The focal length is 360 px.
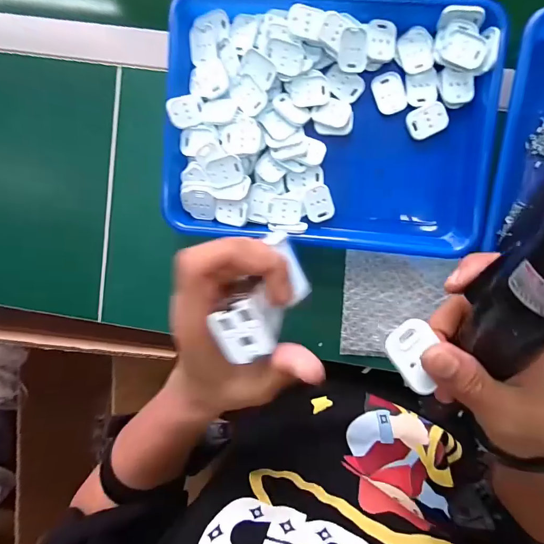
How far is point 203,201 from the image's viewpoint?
390mm

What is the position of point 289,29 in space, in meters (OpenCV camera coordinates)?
(0.018, -0.241, 0.344)

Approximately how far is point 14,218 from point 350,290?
660 millimetres

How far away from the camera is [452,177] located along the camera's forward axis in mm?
351

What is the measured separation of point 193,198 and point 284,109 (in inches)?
5.35

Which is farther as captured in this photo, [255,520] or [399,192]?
[399,192]

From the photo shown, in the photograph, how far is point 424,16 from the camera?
33.8 cm

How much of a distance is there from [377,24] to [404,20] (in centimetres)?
2.9

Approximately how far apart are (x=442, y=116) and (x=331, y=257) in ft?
0.606

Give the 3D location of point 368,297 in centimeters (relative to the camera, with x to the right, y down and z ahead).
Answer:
(11.0, 2.8, 39.9)

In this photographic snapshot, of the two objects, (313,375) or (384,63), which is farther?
(384,63)

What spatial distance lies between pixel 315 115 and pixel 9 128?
0.558m

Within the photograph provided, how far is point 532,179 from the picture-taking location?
13.80 inches

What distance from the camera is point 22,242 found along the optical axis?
0.736 metres

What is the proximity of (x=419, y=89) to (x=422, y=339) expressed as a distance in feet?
0.923

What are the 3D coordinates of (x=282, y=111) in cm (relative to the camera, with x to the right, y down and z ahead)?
(1.2, -16.9, 36.7)

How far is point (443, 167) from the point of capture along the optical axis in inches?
13.92

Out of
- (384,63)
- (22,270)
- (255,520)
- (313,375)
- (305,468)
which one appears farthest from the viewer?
(22,270)

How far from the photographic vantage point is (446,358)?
0.180 m

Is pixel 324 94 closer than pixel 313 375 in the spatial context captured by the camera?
No

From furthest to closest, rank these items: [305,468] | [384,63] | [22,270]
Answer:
[22,270]
[305,468]
[384,63]

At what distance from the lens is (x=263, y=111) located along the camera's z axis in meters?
0.367

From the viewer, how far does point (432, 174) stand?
1.176 feet
